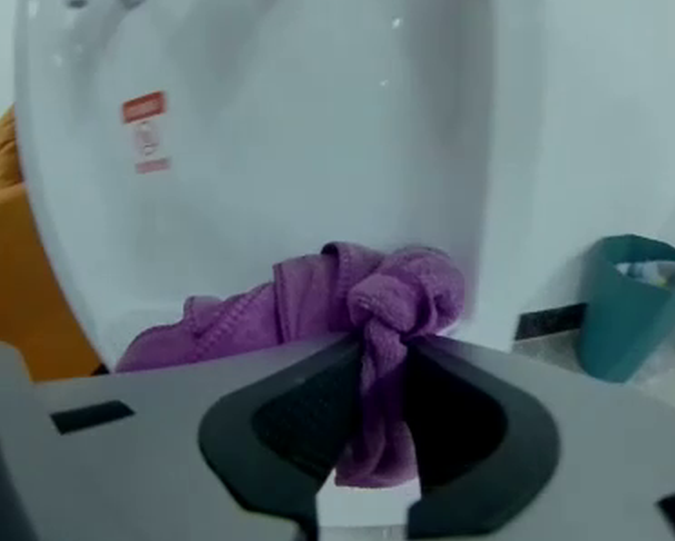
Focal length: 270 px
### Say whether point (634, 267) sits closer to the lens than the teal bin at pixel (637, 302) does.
No

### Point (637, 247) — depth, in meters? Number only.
0.431

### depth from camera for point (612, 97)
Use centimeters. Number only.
28.6

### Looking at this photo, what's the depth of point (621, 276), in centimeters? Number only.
39.1

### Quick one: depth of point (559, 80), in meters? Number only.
0.301

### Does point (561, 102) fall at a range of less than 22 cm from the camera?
No

